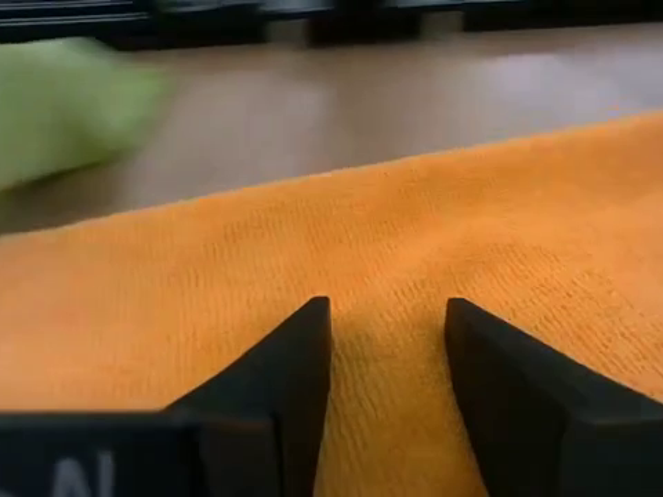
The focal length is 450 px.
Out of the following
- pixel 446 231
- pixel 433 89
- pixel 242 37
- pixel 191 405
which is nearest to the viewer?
pixel 191 405

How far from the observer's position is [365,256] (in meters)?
0.136

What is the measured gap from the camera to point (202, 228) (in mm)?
150

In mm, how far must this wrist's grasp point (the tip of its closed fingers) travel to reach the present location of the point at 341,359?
16

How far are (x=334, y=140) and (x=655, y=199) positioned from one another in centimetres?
11.7

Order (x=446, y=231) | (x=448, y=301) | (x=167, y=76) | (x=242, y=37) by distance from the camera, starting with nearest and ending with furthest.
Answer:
(x=448, y=301) < (x=446, y=231) < (x=167, y=76) < (x=242, y=37)

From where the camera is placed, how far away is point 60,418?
0.119 feet

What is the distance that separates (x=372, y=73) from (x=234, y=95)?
0.075 metres

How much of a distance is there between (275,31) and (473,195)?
0.774 ft

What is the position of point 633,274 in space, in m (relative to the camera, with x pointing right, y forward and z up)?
(0.084, 0.121, -0.007)

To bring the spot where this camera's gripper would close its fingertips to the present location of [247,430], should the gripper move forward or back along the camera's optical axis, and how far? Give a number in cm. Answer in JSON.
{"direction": "back", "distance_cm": 5.8}

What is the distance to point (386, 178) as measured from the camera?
0.153 metres

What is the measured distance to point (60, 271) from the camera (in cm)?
14.6

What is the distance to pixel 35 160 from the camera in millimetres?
177

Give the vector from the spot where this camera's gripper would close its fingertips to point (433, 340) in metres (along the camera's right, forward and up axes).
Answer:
(0.011, 0.005, -0.005)

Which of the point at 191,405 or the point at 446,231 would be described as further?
the point at 446,231

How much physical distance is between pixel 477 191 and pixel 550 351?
8.0 centimetres

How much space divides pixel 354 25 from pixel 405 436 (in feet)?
0.964

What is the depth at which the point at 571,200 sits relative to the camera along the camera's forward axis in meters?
0.143

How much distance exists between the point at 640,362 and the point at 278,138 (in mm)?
151

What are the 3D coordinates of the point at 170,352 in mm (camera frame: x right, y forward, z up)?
(-43, 122, -28)

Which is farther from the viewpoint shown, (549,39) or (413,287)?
(549,39)

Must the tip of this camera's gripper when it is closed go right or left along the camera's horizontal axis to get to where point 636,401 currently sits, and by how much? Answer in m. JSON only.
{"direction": "right", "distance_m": 0.028}

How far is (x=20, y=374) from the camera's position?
0.123 metres

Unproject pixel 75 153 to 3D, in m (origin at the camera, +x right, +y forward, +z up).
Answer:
(-0.105, 0.188, 0.039)

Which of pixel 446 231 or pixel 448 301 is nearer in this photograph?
pixel 448 301

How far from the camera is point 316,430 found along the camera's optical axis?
94 mm
